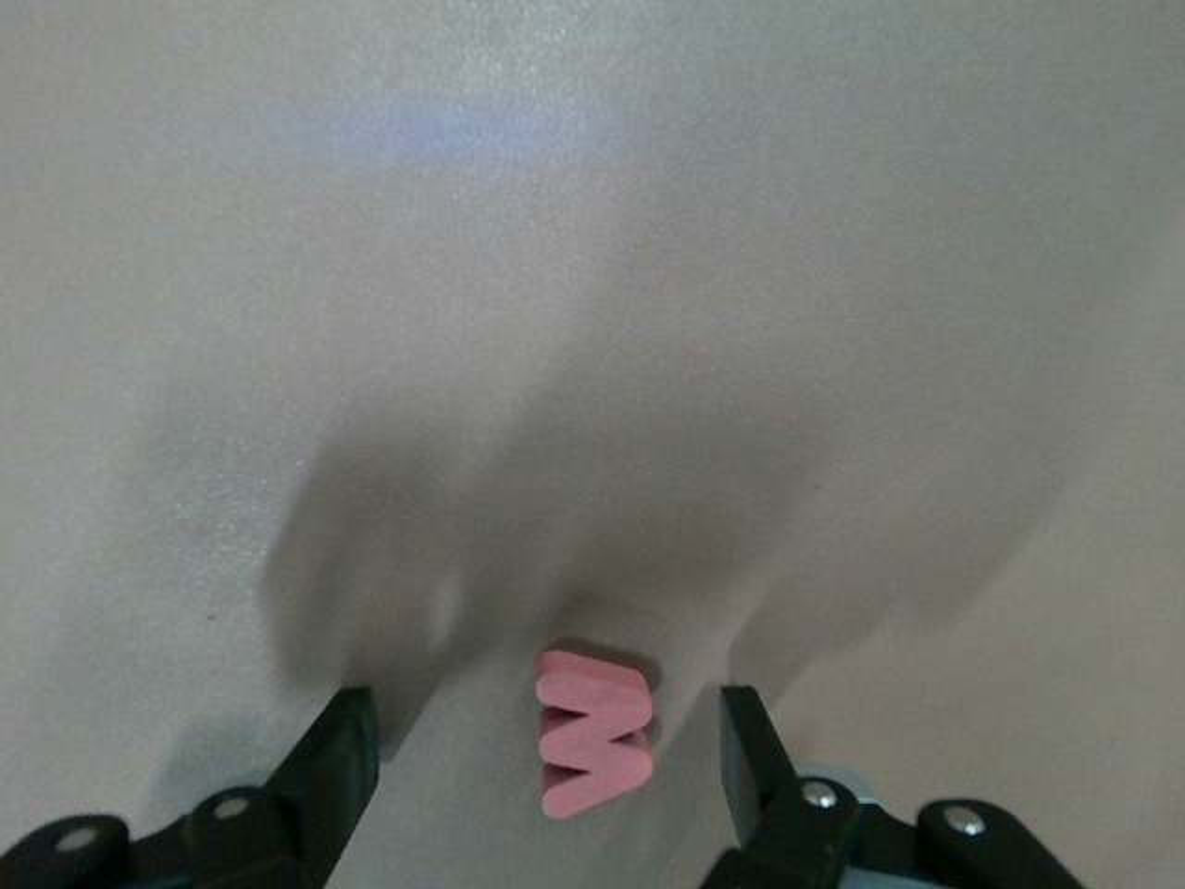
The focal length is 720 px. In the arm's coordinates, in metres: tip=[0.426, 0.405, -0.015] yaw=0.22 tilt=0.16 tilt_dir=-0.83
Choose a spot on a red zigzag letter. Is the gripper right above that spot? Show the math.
Red zigzag letter: pixel (595, 734)
Going straight down, the gripper lands at: (549, 708)
Error right in the picture ≈ 0.009 m
Error up in the picture ≈ 0.005 m, ignoring height (the point only appears below the landing spot because of the viewpoint)
Picture right, in the arm's axes = (cos(yaw), sin(yaw)) = (cos(0.22), sin(0.22)) = (0.976, 0.218)
Picture up, in the arm's axes = (-sin(yaw), cos(yaw)) = (-0.218, 0.976)
Move = error right × picture right + error up × picture up = 0.009 × (0.976, 0.218) + 0.005 × (-0.218, 0.976) = (0.008, 0.007) m
Target = tip + move = (0.426, 0.405) + (0.008, 0.007) = (0.434, 0.412) m
Length of the move = √(0.008² + 0.007²) = 0.011 m
Lined up (within 0.02 m)? 0.011 < 0.02, so yes
